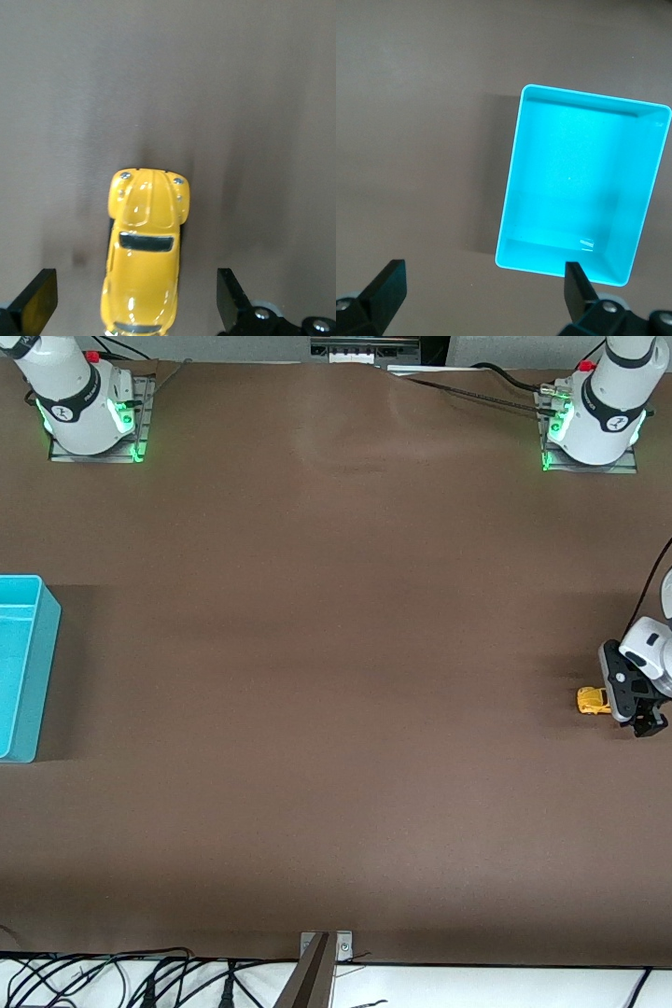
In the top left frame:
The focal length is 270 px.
* **the spot at pixel (70, 75) distance to camera (mm):** 164
* **more distant of the car at (144, 248) / the spot at pixel (119, 108):** spot at pixel (119, 108)
* **the spot at pixel (199, 322) distance from lens (mm):** 180
* **the spot at pixel (237, 103) distance from lens (mm):** 174
* **depth of the spot at pixel (54, 141) (mm):** 166
* **the spot at pixel (20, 86) z-depth (mm):** 162
* **the car at (144, 248) ↔ the spot at pixel (20, 57) distance (mm):** 137
